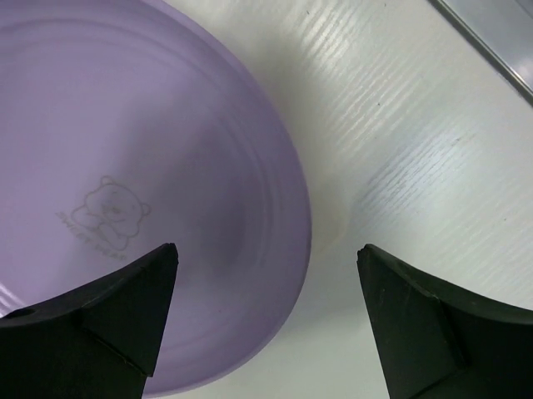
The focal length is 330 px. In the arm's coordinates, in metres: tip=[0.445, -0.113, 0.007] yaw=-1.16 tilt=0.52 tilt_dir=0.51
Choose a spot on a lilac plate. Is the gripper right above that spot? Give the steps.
Lilac plate: at (143, 141)
Spot straight below the gripper: (268, 239)
Offset right in the image ~ -0.057 m
Offset up in the image ~ 0.047 m
Image right, in the arm's axes = (cos(yaw), sin(yaw)) = (cos(-1.16), sin(-1.16)) = (0.399, -0.917)
Image up, in the arm's axes = (-sin(yaw), cos(yaw)) = (0.917, 0.399)
Move = offset right * image right + offset up * image up = -0.057 * (0.399, -0.917) + 0.047 * (0.917, 0.399) = (0.020, 0.071) m
Goal = tip + move = (0.445, -0.113) + (0.020, 0.071) = (0.465, -0.042) m
Distance to move = sqrt(0.020**2 + 0.071**2) = 0.074 m
Lined up (within 0.02 m)? 0.074 >= 0.02, so no
